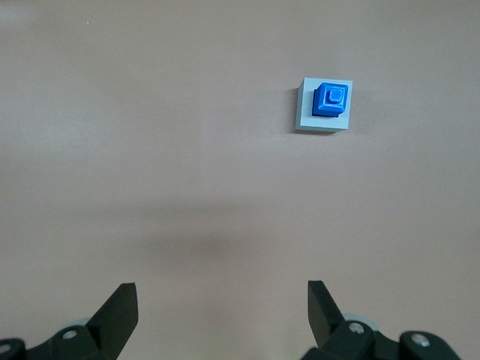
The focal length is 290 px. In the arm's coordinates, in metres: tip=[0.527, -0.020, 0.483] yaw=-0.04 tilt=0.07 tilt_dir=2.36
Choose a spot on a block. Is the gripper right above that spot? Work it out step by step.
Block: pixel (334, 103)
Going straight down, the gripper lands at: (252, 187)
Gap right in the picture ≈ 0.149 m
Gap up in the picture ≈ 0.156 m
Picture right, in the arm's axes = (cos(yaw), sin(yaw)) = (cos(-0.04), sin(-0.04)) = (0.999, -0.040)
Picture up, in the arm's axes = (-sin(yaw), cos(yaw)) = (0.040, 0.999)
Move = gap right * picture right + gap up * picture up = 0.149 * (0.999, -0.040) + 0.156 * (0.040, 0.999) = (0.155, 0.150) m
Target = tip + move = (0.527, -0.020) + (0.155, 0.150) = (0.682, 0.130) m
Distance to move = sqrt(0.155^2 + 0.150^2) = 0.216 m
Lined up (within 0.02 m)? 0.216 >= 0.02, so no
